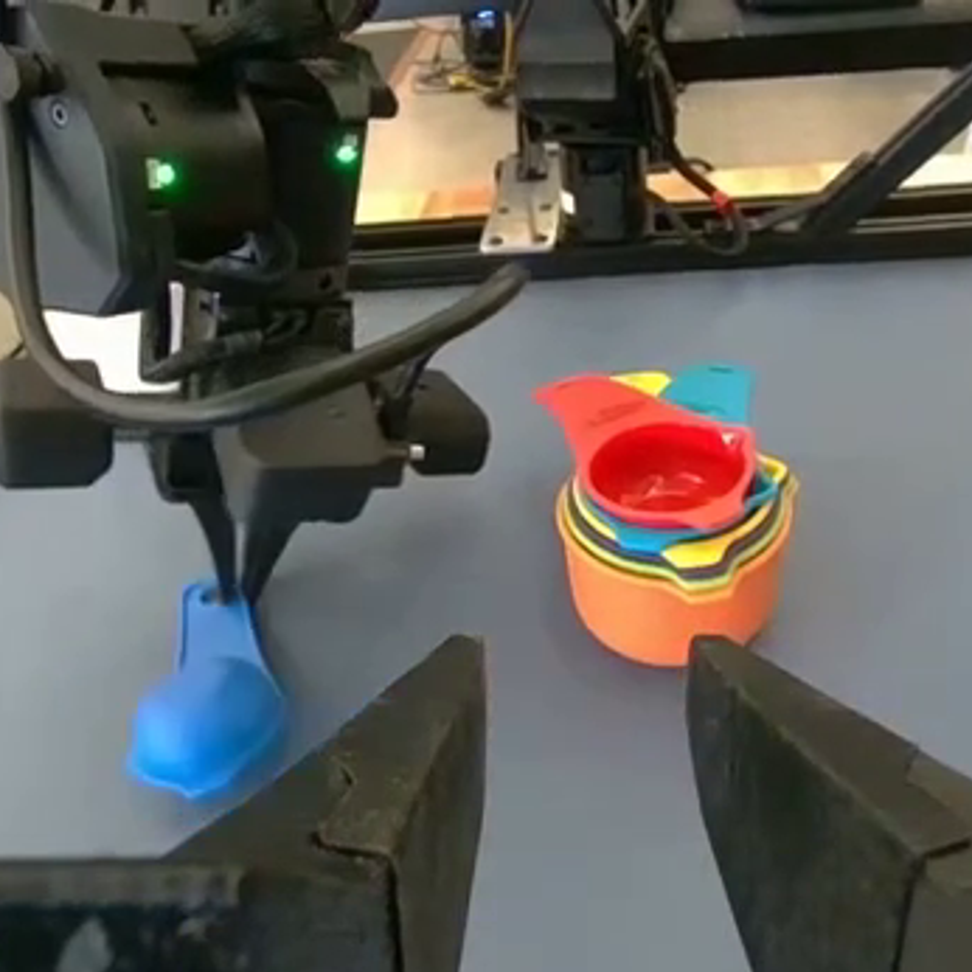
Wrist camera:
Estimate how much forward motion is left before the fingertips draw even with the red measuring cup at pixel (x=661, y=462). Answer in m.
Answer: approximately 0.239 m
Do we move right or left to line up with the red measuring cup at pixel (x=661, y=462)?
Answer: right
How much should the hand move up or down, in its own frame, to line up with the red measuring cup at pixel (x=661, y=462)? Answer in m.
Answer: down 0.045 m
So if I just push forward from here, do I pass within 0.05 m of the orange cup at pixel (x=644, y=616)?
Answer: no
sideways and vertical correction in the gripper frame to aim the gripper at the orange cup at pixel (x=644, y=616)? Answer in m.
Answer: right 0.038 m, down 0.089 m
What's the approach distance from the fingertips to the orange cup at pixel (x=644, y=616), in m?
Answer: approximately 0.194 m
